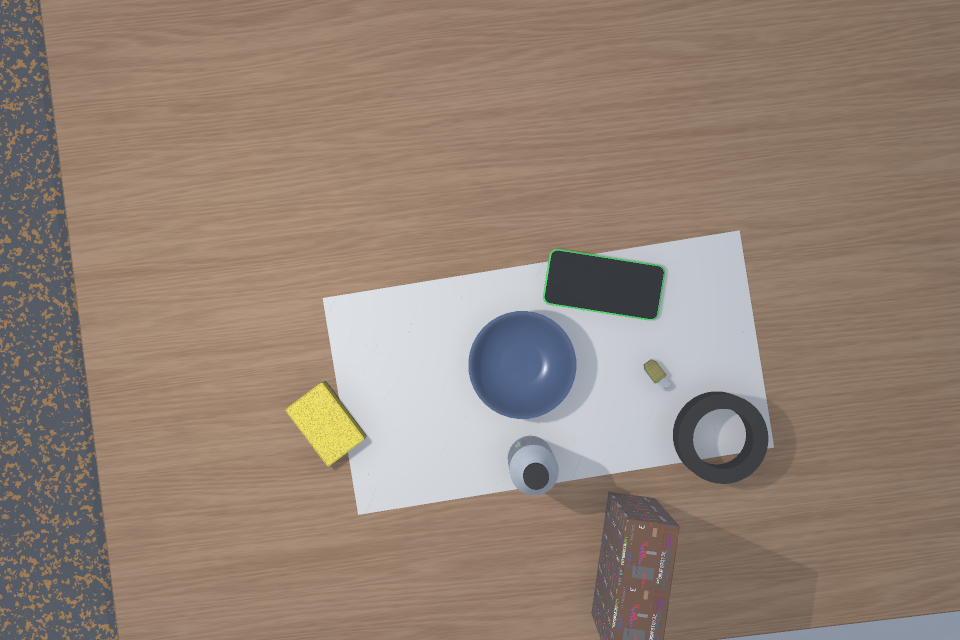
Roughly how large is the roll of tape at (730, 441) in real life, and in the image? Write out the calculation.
Actual size ≈ 12.0 cm
Edges: (677, 415), (763, 458)
Apparent size = √((763 − 677)² + (458 − 415)²) = 96 px
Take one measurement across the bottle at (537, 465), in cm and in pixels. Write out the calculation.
Actual size ≈ 5.8 cm
Edges: (508, 465), (557, 465)
Apparent size = 557 − 508 = 49 px
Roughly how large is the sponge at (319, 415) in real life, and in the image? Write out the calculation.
Actual size ≈ 9.0 cm
Edges: (305, 395), (347, 452)
Apparent size = √((347 − 305)² + (452 − 395)²) = 71 px
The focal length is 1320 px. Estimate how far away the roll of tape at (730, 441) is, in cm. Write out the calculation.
Depth = focal length × actual size ÷ apparent size = 1320 × 12.0 ÷ 96 = 165.0 cm
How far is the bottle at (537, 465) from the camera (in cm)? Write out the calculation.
Depth = focal length × actual size ÷ apparent size = 1320 × 5.8 ÷ 49 = 156.2 cm
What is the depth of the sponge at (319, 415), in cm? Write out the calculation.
Depth = focal length × actual size ÷ apparent size = 1320 × 9.0 ÷ 71 = 167.3 cm
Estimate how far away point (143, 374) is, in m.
1.698
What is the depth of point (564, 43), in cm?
169.1
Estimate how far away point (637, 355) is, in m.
1.697
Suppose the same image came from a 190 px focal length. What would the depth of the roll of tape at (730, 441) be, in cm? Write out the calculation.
Depth = focal length × actual size ÷ apparent size = 190 × 12.0 ÷ 96 = 23.8 cm
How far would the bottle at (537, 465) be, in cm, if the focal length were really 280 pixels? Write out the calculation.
Depth = focal length × actual size ÷ apparent size = 280 × 5.8 ÷ 49 = 33.1 cm
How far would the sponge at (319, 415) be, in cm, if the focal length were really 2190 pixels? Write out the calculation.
Depth = focal length × actual size ÷ apparent size = 2190 × 9.0 ÷ 71 = 277.6 cm
